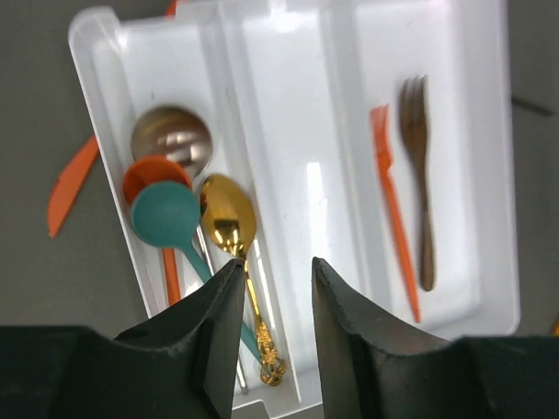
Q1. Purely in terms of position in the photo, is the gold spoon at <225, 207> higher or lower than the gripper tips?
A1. Higher

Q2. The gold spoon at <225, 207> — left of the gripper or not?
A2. Yes

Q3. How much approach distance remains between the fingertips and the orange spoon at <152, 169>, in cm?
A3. 7.7 cm

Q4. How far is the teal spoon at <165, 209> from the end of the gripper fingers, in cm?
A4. 9.7 cm

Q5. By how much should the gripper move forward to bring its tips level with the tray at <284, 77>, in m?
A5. 0.150 m

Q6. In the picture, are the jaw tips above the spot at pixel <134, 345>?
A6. Yes

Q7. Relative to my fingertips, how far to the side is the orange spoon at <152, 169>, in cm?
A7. 7.3 cm left

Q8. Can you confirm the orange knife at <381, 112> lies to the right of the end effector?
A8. Yes

